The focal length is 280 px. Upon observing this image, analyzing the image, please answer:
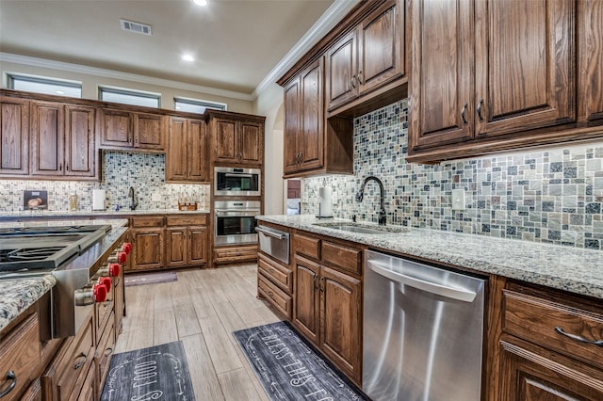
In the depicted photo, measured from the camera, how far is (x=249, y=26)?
329 cm

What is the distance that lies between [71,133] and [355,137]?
13.2ft

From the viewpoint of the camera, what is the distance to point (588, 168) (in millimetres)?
1262

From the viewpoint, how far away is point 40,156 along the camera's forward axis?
390cm

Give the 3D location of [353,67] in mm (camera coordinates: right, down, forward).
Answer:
(405, -1032, 2186)

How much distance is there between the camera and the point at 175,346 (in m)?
2.21

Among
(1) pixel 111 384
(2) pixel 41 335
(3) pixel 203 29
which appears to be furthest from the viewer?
(3) pixel 203 29

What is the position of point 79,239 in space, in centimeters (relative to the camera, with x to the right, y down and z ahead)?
(-108, 19, 138)

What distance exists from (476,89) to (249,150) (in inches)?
154

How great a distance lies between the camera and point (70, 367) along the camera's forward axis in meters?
0.98

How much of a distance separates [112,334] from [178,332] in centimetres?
59

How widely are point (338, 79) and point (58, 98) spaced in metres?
4.02

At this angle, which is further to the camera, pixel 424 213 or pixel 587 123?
pixel 424 213

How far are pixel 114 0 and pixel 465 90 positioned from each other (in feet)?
11.0

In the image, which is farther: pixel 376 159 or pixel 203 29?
pixel 203 29

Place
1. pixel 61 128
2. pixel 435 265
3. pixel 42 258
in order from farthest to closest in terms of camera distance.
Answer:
1. pixel 61 128
2. pixel 435 265
3. pixel 42 258

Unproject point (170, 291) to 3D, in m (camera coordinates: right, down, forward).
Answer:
(-1.62, 1.12, 3.48)

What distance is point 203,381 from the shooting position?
71.0 inches

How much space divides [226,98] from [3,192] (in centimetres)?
360

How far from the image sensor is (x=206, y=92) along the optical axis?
16.8ft

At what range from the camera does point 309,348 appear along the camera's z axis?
2176mm

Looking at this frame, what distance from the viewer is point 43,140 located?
3.91 metres

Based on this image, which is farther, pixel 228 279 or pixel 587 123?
pixel 228 279
